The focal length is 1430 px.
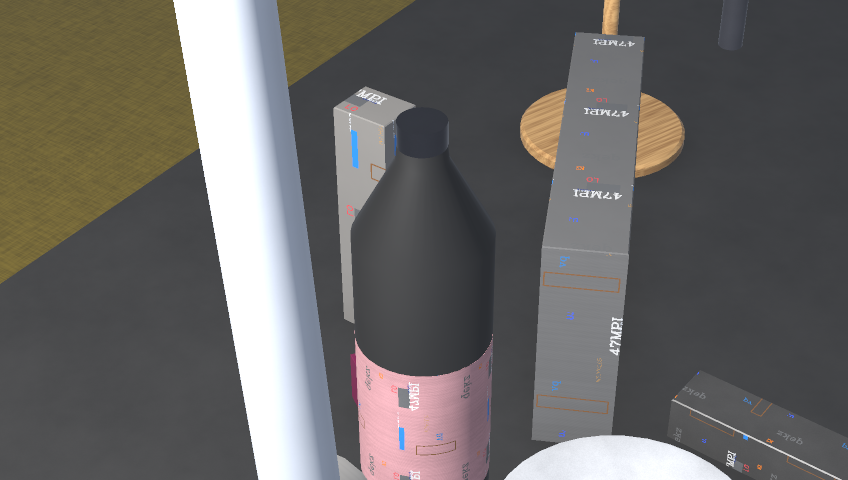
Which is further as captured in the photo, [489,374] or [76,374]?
[76,374]

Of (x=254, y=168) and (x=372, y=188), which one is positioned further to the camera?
(x=372, y=188)

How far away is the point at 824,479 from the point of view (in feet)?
3.187

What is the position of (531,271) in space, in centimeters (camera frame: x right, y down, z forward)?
(9.1, 2.7, 121.1)

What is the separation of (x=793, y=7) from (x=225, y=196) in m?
1.076

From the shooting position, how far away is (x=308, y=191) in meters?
1.310

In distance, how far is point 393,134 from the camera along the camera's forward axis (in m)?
1.033

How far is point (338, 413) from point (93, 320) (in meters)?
0.233

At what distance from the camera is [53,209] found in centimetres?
236.4

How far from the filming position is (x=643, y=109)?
4.580 ft

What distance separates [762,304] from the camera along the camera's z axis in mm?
1173

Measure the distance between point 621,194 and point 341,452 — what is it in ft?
0.903

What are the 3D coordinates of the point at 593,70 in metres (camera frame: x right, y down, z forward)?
(0.134, -0.134, 1.130)

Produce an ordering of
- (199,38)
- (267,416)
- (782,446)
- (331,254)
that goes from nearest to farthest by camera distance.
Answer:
(199,38) → (267,416) → (782,446) → (331,254)

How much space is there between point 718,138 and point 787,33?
23.9 cm

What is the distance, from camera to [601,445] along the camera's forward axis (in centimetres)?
102.2

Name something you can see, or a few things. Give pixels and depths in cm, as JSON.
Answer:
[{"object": "box", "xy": [588, 241], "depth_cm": 94.7}]

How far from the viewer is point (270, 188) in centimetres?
67.8
